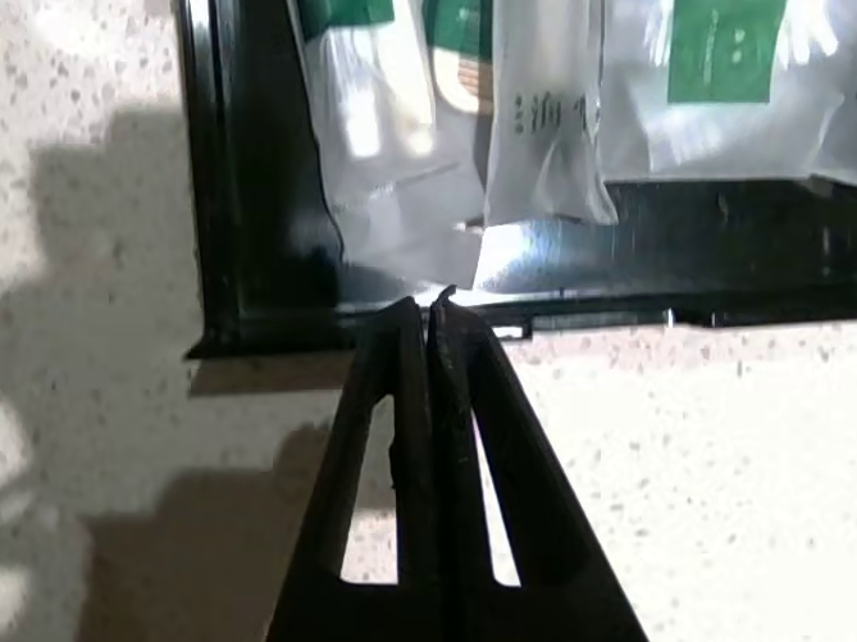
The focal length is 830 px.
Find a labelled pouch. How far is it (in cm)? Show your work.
Pixel: (739, 21)
Edges: (604, 54), (855, 60)
Size in pixels = sqrt((855 - 604)^2 + (60 - 54)^2) = 251 px
True size: about 6.7 cm
Depth = focal length * true size / size in pixels = 830 * 6.7 / 251 = 22.2 cm
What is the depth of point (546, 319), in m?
0.24
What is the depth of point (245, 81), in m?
0.24
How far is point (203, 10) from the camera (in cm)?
23.7
